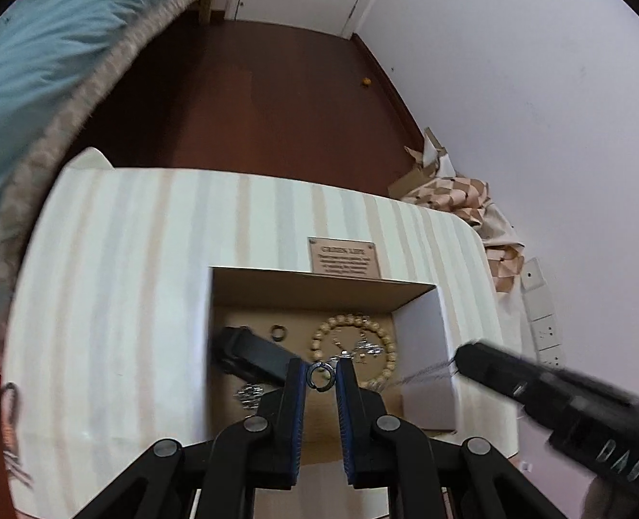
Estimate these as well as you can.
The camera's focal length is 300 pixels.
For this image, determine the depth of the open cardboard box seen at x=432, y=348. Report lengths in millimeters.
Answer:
Approx. 220 millimeters
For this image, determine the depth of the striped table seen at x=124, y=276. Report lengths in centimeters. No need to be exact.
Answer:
Approx. 22 centimeters
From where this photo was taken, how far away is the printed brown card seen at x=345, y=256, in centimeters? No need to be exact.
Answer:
Approx. 30 centimeters
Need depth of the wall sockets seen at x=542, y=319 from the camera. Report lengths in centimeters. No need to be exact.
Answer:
Approx. 65 centimeters
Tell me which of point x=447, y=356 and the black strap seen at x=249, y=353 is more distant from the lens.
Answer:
Point x=447, y=356
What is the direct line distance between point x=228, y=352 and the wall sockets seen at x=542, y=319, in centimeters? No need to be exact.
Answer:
Approx. 85 centimeters
